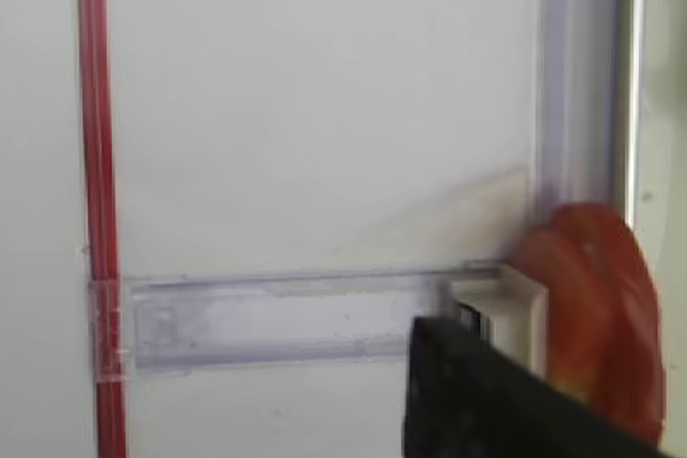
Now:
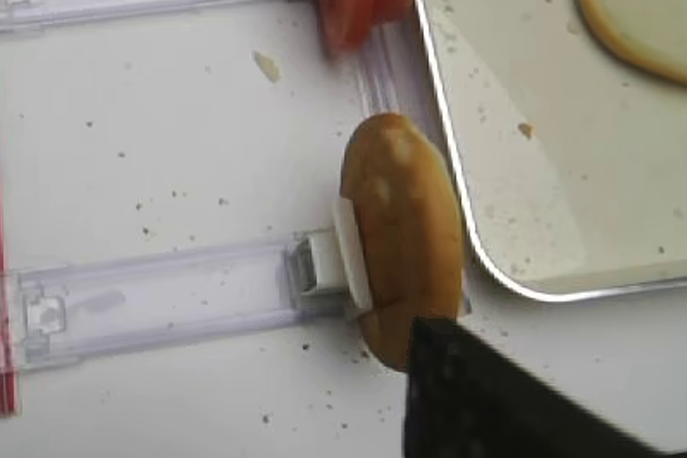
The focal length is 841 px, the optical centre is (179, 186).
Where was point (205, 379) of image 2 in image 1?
out of view
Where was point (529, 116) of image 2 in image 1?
out of view
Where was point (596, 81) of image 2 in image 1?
out of view
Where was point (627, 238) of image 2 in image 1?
out of view
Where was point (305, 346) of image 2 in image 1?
out of view
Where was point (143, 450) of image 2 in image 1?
out of view
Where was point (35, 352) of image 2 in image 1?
out of view
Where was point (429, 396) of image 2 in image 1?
on the gripper
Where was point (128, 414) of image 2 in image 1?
out of view
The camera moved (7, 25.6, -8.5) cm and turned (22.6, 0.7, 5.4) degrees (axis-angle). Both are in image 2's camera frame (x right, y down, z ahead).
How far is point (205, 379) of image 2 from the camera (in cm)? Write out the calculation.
Same point in image 1: out of view, so can't triangulate
Depth by eye ≈ 32.5 cm
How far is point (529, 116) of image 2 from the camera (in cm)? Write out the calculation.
Same point in image 1: out of view, so can't triangulate
Depth by eye ≈ 35.2 cm
